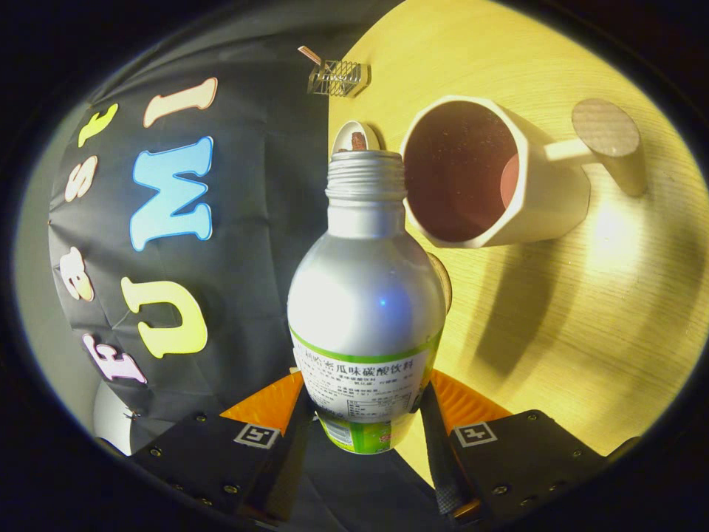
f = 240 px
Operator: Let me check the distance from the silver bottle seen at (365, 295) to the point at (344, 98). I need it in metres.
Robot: It's about 0.623 metres.
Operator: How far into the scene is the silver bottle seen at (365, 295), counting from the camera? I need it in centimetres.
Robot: Depth: 7.4 centimetres.
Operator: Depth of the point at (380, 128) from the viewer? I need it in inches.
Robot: About 13.8 inches from the camera.
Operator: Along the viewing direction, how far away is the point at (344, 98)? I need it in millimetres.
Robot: 460 millimetres from the camera.
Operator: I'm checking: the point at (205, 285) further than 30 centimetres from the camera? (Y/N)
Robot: Y
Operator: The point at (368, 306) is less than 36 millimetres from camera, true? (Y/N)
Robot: N
